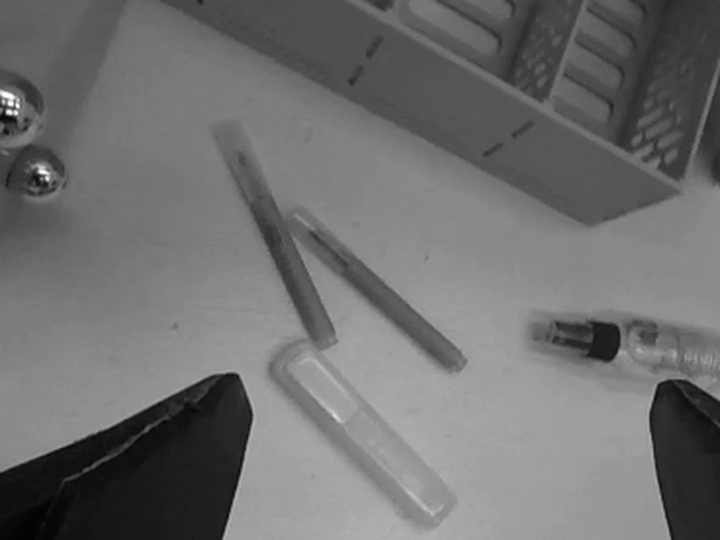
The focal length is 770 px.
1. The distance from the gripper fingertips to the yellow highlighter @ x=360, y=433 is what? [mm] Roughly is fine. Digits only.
244
